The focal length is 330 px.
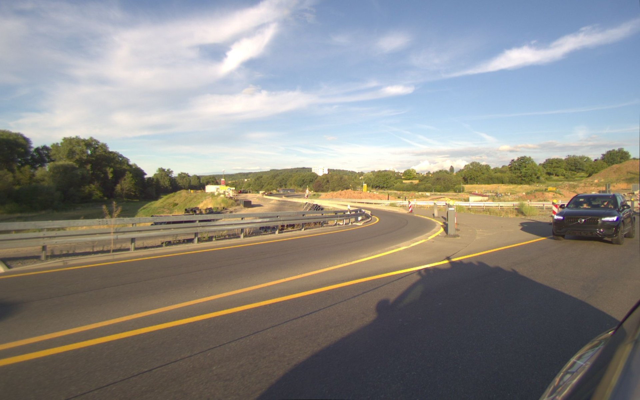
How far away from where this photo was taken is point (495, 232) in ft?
49.0

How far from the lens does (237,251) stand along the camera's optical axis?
9341 mm

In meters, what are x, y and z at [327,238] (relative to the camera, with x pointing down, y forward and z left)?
(1.56, 12.55, -0.45)

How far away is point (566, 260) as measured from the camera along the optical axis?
8.10 metres

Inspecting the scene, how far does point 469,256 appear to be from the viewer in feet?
28.8

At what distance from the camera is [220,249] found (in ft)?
32.3

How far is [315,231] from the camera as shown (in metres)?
15.1

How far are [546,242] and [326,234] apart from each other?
804 centimetres

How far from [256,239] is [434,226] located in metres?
10.8

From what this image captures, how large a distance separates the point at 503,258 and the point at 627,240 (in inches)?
254

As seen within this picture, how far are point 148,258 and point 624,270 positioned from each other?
10.8 meters

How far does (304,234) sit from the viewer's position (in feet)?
45.6

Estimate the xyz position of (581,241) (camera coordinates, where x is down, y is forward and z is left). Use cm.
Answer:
(155, 1180, -947)

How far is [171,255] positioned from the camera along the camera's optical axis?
865 centimetres

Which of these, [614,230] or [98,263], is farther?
[614,230]

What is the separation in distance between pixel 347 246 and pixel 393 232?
5404 millimetres

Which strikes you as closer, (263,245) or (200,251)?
(200,251)

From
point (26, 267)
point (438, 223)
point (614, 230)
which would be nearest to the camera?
point (26, 267)

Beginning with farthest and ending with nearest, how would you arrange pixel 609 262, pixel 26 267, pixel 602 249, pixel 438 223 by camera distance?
pixel 438 223
pixel 602 249
pixel 609 262
pixel 26 267

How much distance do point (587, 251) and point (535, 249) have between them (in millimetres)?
1223

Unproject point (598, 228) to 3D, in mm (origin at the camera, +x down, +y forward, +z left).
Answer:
(1034, 11142, -9537)

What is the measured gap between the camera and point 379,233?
1471 centimetres

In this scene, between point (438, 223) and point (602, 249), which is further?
point (438, 223)
